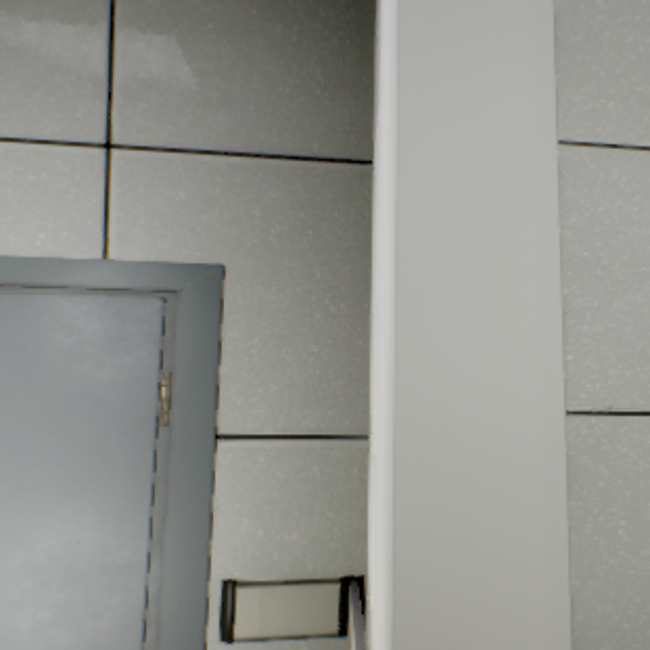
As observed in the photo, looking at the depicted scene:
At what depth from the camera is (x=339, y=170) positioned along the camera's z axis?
2.50 metres

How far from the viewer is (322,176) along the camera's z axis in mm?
2494

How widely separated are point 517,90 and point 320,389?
141 cm

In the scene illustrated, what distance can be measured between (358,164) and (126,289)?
914 mm

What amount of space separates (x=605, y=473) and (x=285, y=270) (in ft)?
5.14

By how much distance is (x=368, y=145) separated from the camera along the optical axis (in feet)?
8.24

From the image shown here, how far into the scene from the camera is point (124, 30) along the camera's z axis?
103 inches

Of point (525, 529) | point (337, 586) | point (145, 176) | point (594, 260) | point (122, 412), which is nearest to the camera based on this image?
point (525, 529)

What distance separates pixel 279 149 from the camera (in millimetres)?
2518

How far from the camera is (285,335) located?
2390 millimetres

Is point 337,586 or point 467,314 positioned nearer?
point 467,314

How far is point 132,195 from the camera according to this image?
2498 millimetres

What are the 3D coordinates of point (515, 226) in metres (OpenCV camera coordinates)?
(0.33, -0.17, 1.10)

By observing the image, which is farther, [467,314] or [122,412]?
[122,412]

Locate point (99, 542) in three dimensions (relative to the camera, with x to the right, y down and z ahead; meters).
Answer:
(-0.69, 0.69, 2.27)

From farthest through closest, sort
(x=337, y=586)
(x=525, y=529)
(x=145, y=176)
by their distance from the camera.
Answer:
(x=145, y=176)
(x=337, y=586)
(x=525, y=529)

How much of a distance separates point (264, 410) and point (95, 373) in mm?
552

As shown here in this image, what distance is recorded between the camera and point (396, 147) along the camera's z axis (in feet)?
3.72

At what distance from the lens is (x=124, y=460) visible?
7.58 ft

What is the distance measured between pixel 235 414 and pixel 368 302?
599 millimetres

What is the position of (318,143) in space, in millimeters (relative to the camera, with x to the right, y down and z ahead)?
(-1, -659, 2517)

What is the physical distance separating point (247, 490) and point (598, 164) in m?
1.60
